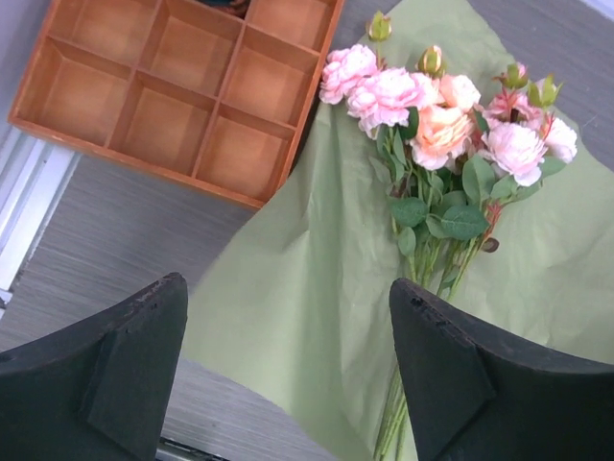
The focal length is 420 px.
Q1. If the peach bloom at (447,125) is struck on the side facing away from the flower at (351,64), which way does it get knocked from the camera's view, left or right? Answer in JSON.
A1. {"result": "left"}

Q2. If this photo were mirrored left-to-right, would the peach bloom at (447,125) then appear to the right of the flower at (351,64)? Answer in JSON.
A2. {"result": "no"}

